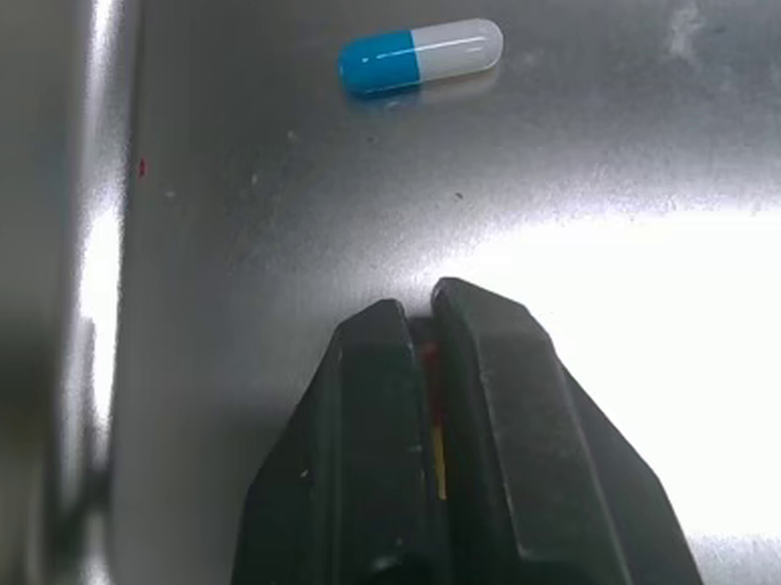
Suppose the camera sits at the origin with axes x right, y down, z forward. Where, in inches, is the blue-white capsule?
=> (0.2, -1.0, 4.2)
